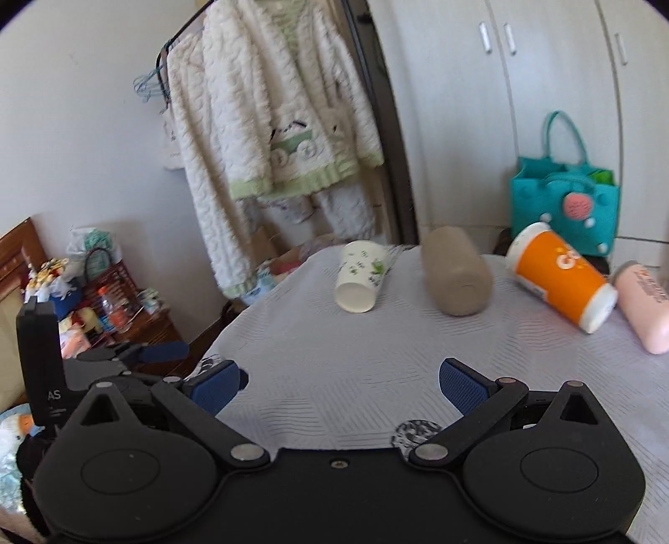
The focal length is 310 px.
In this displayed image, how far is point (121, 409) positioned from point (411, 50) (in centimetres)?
100.2

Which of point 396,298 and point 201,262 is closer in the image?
point 396,298

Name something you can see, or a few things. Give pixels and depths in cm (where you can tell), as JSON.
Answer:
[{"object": "pink cup", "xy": [644, 310]}, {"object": "tan cup", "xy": [458, 272], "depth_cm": 31.3}, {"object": "white lid", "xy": [528, 238], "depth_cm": 31.6}]

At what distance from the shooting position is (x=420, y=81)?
2.422ft

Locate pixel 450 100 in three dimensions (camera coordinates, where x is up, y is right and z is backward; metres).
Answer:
(0.555, 0.328, -0.734)

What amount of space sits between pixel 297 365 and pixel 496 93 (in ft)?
2.829

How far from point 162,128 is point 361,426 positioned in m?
1.485

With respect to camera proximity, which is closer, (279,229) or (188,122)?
(188,122)

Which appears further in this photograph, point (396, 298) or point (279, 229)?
point (279, 229)

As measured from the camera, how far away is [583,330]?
26.7 cm

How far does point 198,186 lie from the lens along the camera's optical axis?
837mm

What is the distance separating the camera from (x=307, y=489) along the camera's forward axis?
0.047m

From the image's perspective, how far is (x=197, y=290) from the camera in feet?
4.757

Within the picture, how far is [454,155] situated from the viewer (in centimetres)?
82.8

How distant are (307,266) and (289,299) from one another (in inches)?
3.46

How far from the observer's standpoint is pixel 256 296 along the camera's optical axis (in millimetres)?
1284

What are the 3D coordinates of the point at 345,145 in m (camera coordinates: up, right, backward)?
(0.425, 0.026, -0.835)

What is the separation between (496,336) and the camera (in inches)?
11.93
